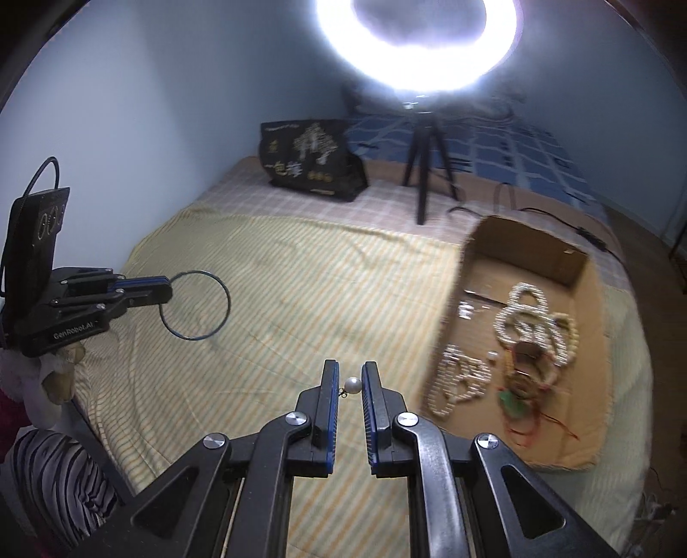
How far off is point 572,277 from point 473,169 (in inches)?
16.00

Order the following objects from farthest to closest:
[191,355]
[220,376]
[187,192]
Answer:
[187,192] > [191,355] > [220,376]

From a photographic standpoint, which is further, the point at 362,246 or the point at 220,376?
the point at 362,246

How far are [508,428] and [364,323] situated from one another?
0.606ft

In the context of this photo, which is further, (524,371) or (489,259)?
(489,259)

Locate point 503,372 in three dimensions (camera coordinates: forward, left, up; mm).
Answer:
(219, -155, -73)

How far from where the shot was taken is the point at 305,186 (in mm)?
474

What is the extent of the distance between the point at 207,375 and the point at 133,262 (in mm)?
388

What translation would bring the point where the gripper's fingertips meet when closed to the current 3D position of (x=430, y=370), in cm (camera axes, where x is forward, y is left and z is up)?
(5.6, -6.2, -1.7)

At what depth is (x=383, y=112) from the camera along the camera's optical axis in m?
0.94

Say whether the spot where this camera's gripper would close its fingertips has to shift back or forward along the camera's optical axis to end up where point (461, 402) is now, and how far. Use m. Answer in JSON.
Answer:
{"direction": "forward", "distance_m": 0.081}

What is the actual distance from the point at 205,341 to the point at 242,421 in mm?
121

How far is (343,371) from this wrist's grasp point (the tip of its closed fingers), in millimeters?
128

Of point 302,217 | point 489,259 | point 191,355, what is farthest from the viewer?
point 302,217

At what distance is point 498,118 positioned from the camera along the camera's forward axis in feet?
2.45

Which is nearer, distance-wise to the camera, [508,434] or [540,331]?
[508,434]

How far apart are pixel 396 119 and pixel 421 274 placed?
903 mm

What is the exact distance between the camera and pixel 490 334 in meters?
0.25

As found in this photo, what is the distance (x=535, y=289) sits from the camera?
26.1 cm

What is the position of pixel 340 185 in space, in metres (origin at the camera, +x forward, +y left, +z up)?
(0.432, 0.009, 0.197)

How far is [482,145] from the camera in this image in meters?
0.66

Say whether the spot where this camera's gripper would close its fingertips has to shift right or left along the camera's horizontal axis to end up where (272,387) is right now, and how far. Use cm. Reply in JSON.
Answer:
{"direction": "left", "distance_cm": 7.6}

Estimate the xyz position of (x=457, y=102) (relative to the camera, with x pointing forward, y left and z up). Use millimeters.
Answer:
(778, -450, 791)

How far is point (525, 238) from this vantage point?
0.894ft

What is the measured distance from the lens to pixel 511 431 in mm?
182

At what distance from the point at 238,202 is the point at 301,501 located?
0.54m

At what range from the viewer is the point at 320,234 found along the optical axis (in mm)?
396
